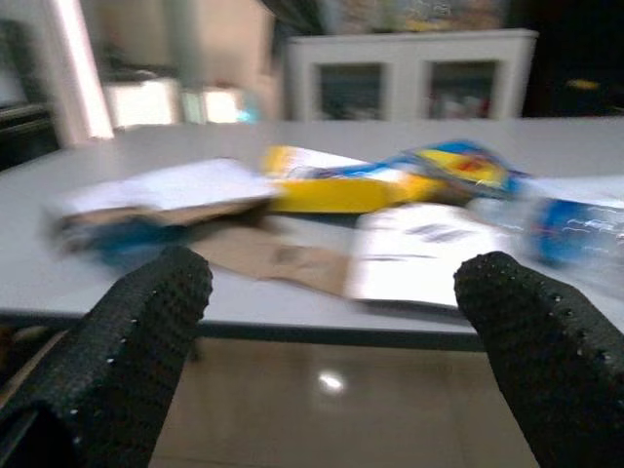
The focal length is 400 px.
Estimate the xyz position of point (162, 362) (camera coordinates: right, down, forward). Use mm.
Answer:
(-29, 25, 74)

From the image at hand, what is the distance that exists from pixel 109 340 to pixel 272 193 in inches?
11.40

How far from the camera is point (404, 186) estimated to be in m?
0.374

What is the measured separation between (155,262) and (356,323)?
19.2 centimetres

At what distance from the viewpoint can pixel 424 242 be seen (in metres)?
0.297

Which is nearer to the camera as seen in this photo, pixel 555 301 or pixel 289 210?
pixel 555 301

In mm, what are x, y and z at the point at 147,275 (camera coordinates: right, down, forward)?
(-33, 9, 79)

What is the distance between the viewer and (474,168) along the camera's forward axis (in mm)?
404

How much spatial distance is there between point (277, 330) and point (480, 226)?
18.1cm

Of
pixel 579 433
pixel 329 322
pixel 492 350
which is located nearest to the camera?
pixel 579 433

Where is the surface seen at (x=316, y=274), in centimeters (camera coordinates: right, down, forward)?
(0.3, 3.5, 30.6)

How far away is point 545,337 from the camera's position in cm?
7.1

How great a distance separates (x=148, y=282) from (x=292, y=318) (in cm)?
19.5

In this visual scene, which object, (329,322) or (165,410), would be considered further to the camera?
(329,322)

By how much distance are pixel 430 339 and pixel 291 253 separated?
0.426 ft

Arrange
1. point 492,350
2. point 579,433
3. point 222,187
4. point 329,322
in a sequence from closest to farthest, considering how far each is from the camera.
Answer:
point 579,433 < point 492,350 < point 329,322 < point 222,187

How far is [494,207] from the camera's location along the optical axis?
1.184 feet

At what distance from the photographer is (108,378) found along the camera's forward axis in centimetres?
5.8

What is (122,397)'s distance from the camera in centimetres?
6.1

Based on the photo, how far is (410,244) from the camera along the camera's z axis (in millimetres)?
296

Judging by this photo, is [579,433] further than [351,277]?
No

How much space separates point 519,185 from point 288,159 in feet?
0.848

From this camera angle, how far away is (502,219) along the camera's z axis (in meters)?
0.345
